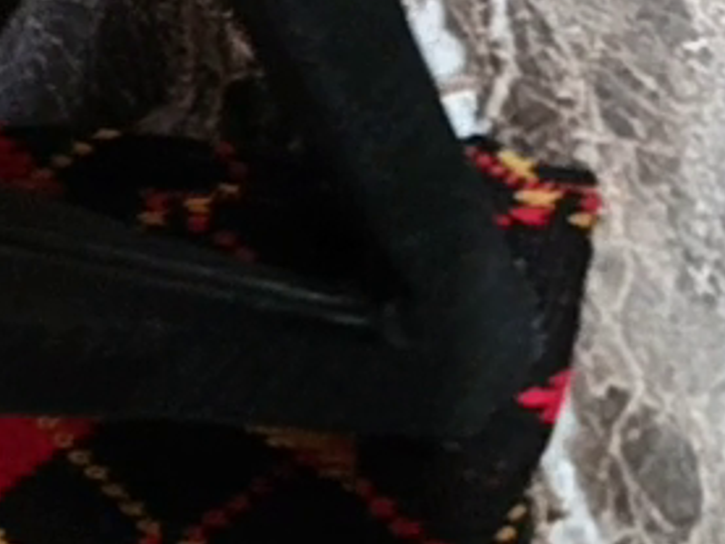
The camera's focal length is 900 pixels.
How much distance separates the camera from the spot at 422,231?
7 cm

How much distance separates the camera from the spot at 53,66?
12 cm

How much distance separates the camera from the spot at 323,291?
8 cm

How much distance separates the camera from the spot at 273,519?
11 cm

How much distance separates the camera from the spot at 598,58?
10 cm

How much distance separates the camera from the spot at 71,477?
11 cm

